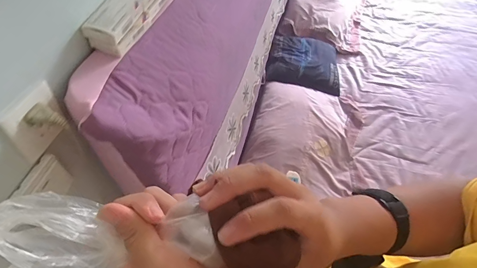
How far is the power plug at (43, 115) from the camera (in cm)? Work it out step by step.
Edge pixels: (22, 119), (68, 122)
Actual span ≈ 6.2 cm
Span in the image = √((68 - 22)² + (122 - 119)²) = 46 px
Focal length ≈ 300 px
Distance = focal length × actual span / span in the image = 300 × 6.2 / 46 = 40.4 cm
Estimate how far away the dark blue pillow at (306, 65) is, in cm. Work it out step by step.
Edge pixels: (267, 61), (339, 76)
Actual span ≈ 36.1 cm
Span in the image = √((339 - 267)² + (76 - 61)²) = 74 px
Distance = focal length × actual span / span in the image = 300 × 36.1 / 74 = 146.4 cm
